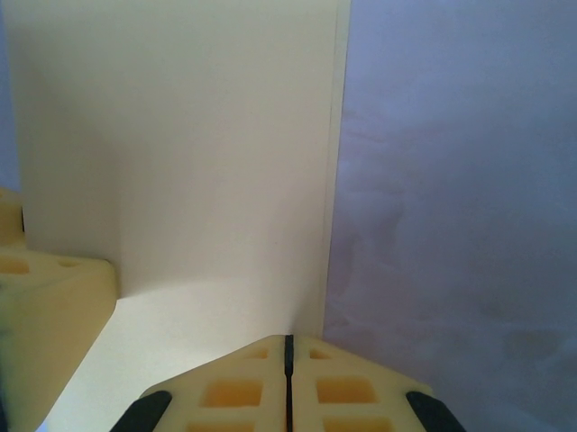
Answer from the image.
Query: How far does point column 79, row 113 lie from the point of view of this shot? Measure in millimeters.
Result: About 111 millimeters
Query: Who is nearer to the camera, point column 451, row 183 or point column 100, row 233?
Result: Point column 451, row 183
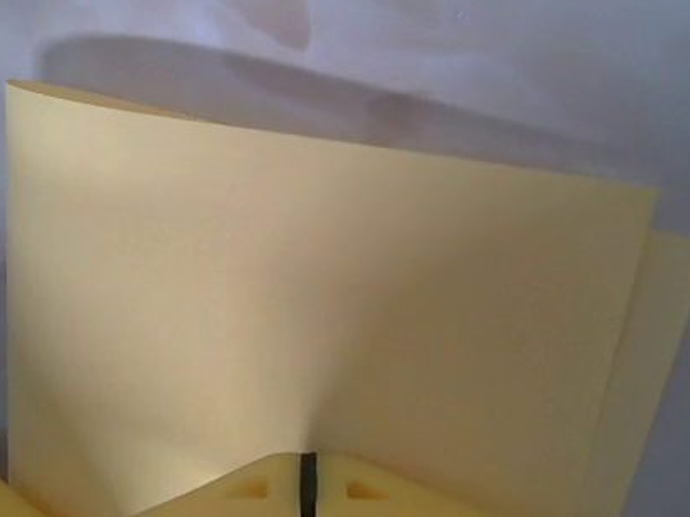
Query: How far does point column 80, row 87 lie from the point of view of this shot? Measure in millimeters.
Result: About 103 millimeters
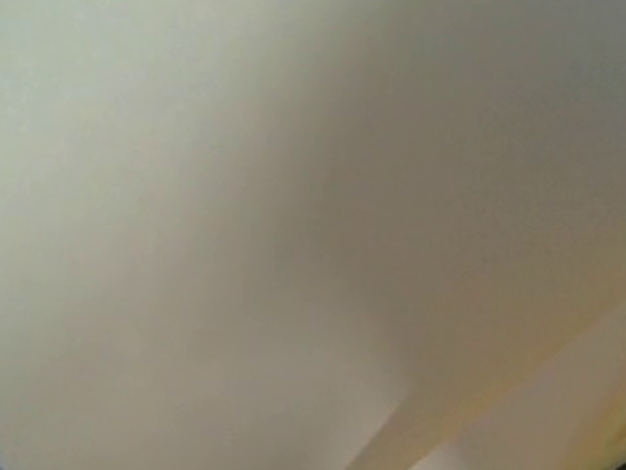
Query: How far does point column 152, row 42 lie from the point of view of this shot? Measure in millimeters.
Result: About 93 millimeters
